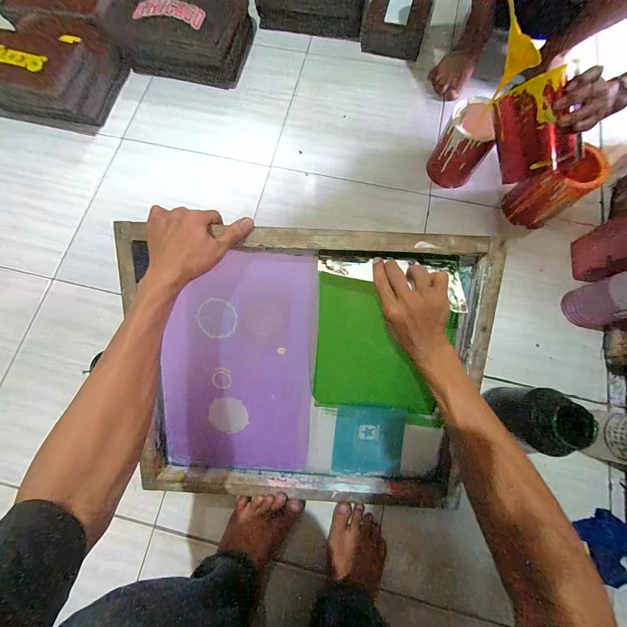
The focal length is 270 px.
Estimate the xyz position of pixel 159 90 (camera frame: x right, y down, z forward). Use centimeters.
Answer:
(-39.5, -57.4, 69.8)

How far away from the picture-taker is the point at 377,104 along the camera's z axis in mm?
699

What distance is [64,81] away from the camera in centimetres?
60.9

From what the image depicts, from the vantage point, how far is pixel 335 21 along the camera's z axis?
29.70 inches

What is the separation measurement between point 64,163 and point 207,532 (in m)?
0.899

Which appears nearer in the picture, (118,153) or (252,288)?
(252,288)

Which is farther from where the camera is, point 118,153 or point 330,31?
point 330,31

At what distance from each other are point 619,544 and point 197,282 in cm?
83.0

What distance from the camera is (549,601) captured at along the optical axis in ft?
0.759

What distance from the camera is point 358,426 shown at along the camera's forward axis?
0.479 m

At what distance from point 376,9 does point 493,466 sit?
41.43 inches

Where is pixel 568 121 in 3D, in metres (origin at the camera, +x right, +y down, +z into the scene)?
(0.372, -0.280, 0.396)

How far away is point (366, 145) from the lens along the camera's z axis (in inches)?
27.10

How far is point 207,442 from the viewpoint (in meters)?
0.490

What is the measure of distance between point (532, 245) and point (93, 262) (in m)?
1.047

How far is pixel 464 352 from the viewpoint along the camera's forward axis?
423mm

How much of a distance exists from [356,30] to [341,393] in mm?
968

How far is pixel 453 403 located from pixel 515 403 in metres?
0.188

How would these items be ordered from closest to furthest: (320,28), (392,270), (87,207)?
1. (392,270)
2. (87,207)
3. (320,28)

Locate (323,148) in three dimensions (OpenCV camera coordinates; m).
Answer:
(0.025, -0.419, 0.688)

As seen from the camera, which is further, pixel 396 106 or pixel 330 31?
pixel 330 31

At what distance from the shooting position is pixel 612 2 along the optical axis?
1.756 feet

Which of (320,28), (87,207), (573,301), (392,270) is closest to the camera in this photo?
(392,270)
